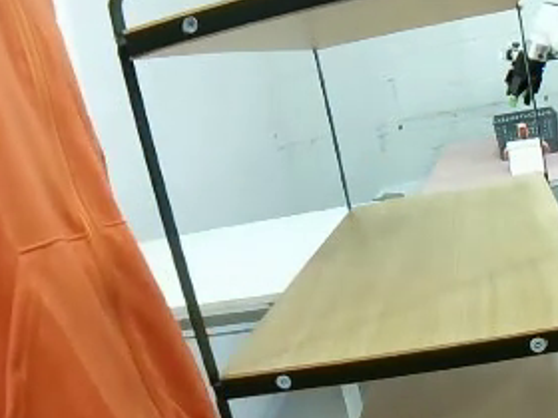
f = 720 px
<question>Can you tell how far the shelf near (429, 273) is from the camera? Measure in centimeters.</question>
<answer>Approx. 44.4 cm.</answer>
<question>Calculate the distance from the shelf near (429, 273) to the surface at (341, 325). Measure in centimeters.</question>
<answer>Approx. 8.3 cm.</answer>
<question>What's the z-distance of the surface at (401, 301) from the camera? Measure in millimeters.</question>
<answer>Approx. 407 mm.</answer>
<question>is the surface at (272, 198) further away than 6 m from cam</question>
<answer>No.</answer>
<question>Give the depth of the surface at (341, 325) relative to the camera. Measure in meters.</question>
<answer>Approx. 0.391 m.</answer>
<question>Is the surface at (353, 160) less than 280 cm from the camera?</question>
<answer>No.</answer>
